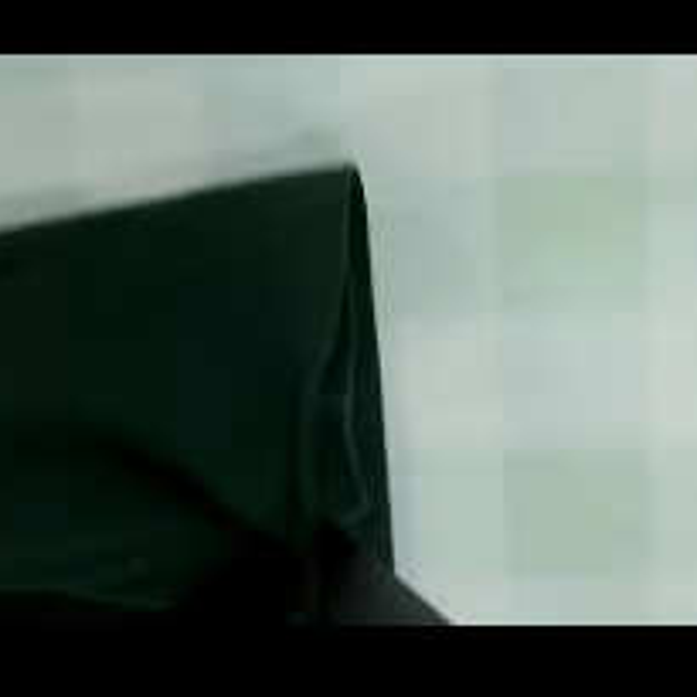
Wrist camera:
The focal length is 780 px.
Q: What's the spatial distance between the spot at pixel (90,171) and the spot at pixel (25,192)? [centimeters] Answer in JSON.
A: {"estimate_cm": 2}
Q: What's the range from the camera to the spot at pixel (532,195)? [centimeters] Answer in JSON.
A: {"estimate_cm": 23}
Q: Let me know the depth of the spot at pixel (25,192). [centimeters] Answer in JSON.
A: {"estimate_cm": 24}
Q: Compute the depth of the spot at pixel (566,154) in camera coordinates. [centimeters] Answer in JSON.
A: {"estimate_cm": 23}
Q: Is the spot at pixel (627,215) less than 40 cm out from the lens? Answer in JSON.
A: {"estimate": true}
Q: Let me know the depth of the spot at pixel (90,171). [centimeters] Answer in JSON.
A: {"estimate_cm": 24}
